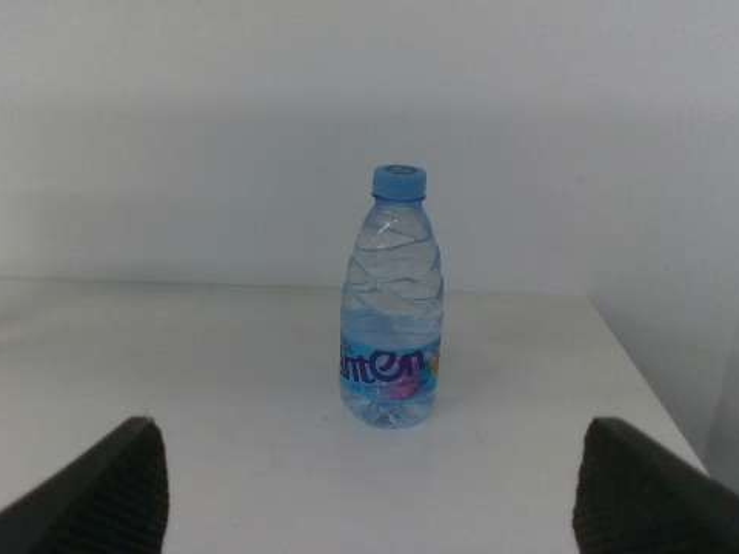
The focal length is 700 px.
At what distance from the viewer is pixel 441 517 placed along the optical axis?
1.266ft

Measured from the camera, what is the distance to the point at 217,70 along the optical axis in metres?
0.599

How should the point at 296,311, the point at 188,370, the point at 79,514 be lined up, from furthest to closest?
the point at 296,311, the point at 188,370, the point at 79,514

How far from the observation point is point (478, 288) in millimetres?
682

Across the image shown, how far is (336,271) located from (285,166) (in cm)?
11.3

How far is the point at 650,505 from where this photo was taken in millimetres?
95

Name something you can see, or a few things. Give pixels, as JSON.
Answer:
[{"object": "water bottle", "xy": [390, 300]}]

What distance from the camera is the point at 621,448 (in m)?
0.104

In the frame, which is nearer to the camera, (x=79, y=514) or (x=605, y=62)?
(x=79, y=514)

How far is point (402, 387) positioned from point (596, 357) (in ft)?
0.671

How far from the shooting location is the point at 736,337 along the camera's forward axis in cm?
69.5

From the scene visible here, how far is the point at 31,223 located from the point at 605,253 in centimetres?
54.5

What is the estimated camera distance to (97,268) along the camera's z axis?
2.205 feet

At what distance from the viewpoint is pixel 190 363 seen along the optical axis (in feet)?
1.723

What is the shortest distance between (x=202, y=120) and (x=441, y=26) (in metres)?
0.222

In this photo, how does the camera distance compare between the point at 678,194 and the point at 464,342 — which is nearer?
the point at 464,342

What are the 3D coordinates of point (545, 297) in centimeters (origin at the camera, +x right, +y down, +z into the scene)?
(17.0, 2.0, 68.0)

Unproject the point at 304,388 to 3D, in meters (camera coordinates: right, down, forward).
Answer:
(-0.047, 0.081, 0.502)
